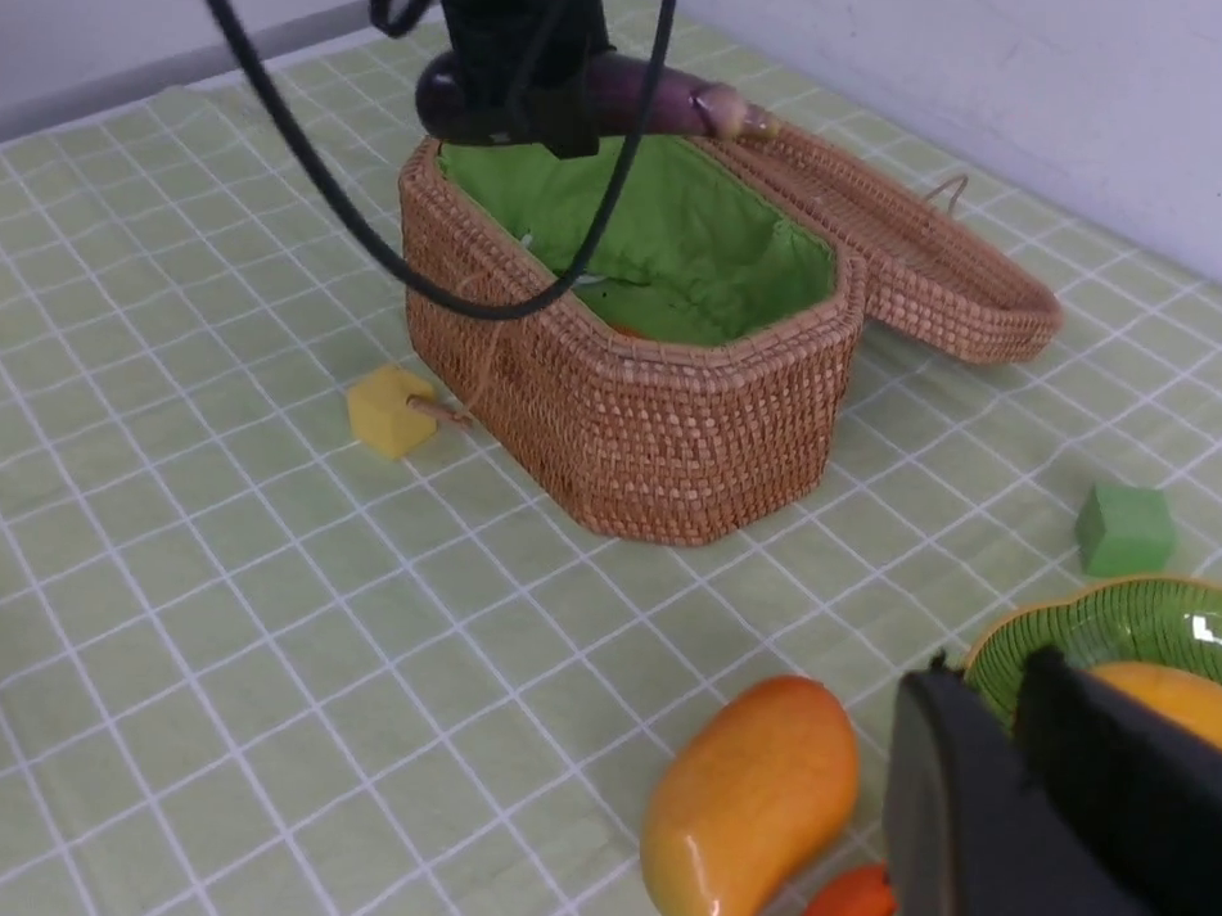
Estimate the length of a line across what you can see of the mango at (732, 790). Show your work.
Actual size ≈ 6.4 cm
Opposite edges: (687, 745), (806, 864)
Size in pixels = √((806 − 687)² + (864 − 745)²) = 168 px
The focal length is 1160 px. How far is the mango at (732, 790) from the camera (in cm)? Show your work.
Depth = focal length × actual size / size in pixels = 1160 × 6.4 / 168 = 44.2 cm
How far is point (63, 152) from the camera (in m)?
0.895
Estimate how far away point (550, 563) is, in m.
0.604
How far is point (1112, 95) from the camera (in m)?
0.794
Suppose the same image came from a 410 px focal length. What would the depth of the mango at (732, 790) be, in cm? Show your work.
Depth = focal length × actual size / size in pixels = 410 × 6.4 / 168 = 15.6 cm
